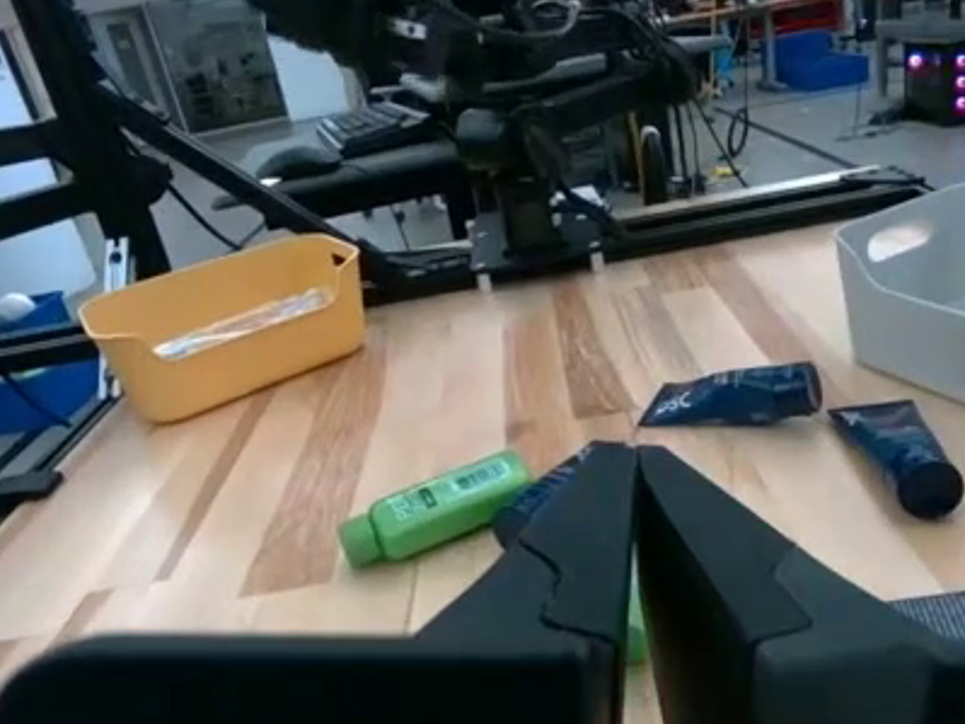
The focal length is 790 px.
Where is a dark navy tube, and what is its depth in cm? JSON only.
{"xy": [881, 427], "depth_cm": 38.8}
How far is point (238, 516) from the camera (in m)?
0.453
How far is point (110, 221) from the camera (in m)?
0.697
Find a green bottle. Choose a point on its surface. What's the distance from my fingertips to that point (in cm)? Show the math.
Where the fingertips would meet: at (632, 476), depth ~ 10.9 cm
Green bottle: at (446, 507), depth ~ 38.6 cm
Ahead = object depth - fingertip depth = 38.6 - 10.9 = 27.7 cm
Right of the fingertips ~ -6.5 cm
Down from the fingertips ~ 6.3 cm
Distance = sqrt(ahead**2 + right**2 + down**2) = sqrt(27.7**2 + (-6.5)**2 + 6.3**2) = 29.1 cm
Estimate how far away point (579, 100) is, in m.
0.752
